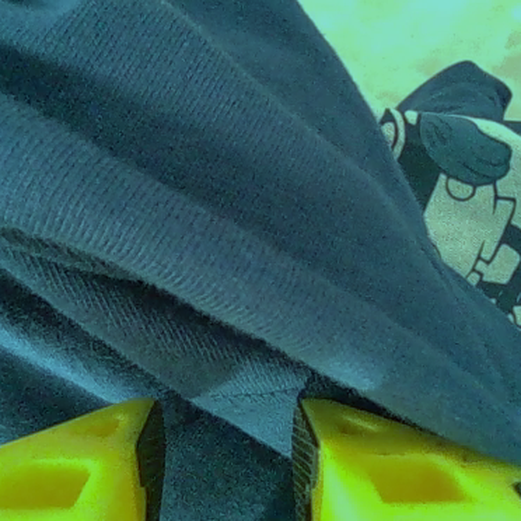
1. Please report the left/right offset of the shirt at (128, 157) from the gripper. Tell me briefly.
Something like 1.3 cm left.
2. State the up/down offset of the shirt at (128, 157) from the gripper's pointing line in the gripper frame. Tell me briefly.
Roughly 4.9 cm up.
